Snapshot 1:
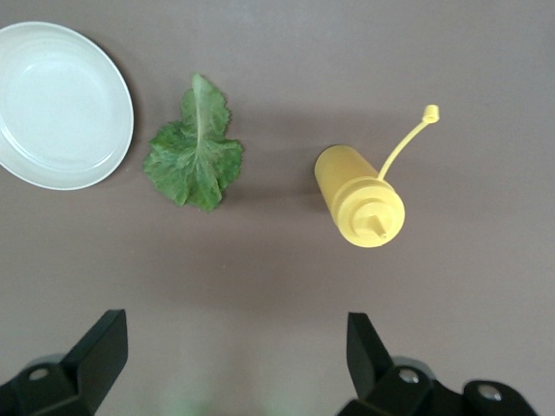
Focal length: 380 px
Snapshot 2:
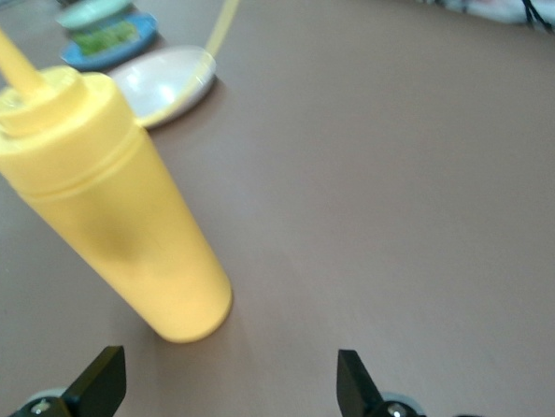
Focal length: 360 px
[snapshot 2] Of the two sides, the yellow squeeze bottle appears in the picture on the left.
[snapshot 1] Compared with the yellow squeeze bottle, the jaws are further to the left in the image.
